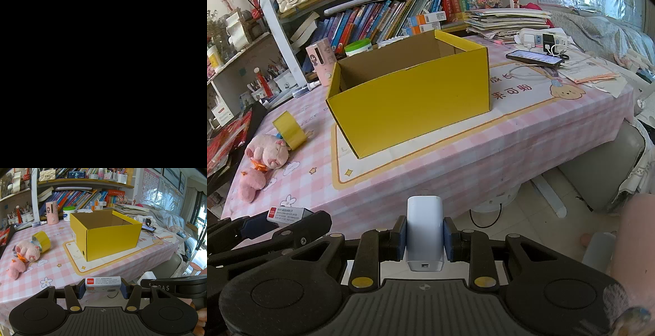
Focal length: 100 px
* **3D distance between the open yellow cardboard box at pixel (x=103, y=235) and the red label at pixel (x=90, y=281):** 0.190 m
* **3D distance between the spot at (x=49, y=251) and the spot at (x=133, y=269):** 0.358 m
* **3D distance between the spot at (x=45, y=211) and the spot at (x=180, y=232):** 1.655 m
* **3D distance between the spot at (x=104, y=184) and the spot at (x=174, y=248):** 0.850 m
